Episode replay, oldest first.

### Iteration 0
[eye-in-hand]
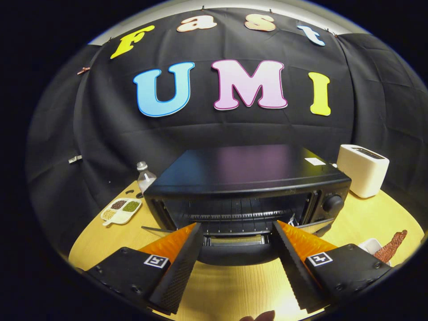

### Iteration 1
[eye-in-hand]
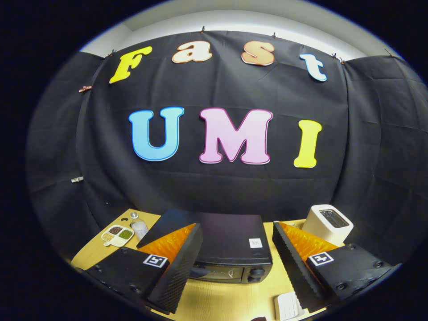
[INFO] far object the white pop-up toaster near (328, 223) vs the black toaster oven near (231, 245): white pop-up toaster
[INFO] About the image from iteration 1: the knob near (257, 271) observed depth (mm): 218
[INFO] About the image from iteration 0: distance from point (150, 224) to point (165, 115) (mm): 540
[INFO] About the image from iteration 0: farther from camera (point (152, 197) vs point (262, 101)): point (262, 101)
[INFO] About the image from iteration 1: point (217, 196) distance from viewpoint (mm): 759
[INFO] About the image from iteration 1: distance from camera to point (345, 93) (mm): 569
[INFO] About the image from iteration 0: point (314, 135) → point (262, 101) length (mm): 353
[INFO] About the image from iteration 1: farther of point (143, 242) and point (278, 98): point (278, 98)
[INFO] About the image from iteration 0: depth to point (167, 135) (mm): 682
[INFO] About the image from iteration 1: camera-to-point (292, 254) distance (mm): 68
